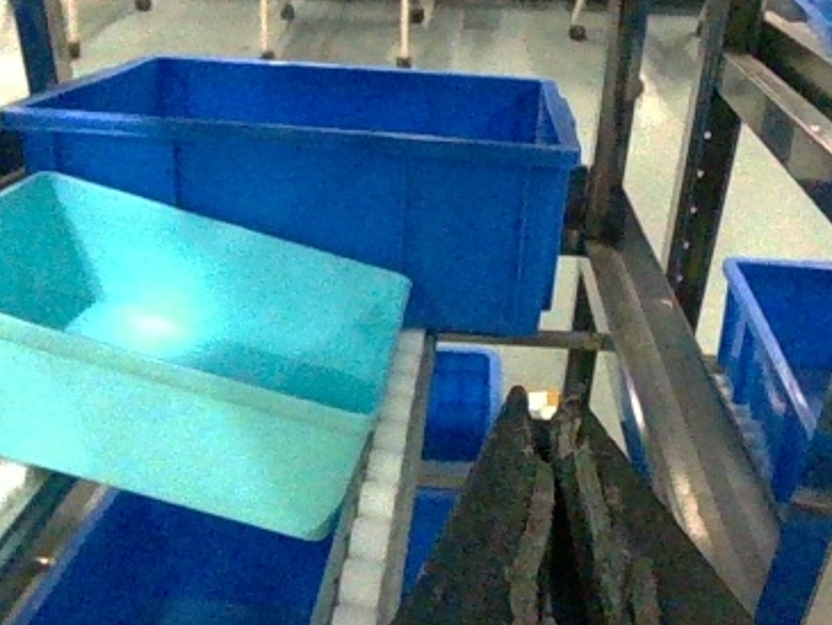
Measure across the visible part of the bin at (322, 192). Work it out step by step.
Real span ≈ 41.8 cm
Edges: (70, 175), (563, 210)
Span in the image = √((563 - 70)² + (210 - 175)²) = 494 px
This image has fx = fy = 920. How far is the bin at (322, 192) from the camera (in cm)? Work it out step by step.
Depth = focal length × real span / span in the image = 920 × 41.8 / 494 = 77.8 cm
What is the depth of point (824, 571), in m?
0.322
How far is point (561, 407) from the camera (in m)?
0.094
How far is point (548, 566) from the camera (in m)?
0.086
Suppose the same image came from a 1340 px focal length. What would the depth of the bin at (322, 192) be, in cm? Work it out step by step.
Depth = focal length × real span / span in the image = 1340 × 41.8 / 494 = 113.4 cm
